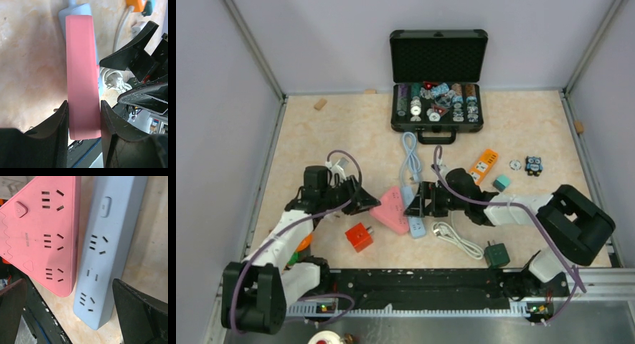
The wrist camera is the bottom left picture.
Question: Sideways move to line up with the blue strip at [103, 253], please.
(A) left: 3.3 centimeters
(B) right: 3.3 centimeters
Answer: B

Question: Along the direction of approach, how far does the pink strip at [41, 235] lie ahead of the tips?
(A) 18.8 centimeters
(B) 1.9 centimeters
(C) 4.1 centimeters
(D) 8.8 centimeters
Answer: C

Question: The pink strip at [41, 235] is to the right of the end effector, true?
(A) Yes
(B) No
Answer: B

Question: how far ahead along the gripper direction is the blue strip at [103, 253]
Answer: 2.2 centimeters

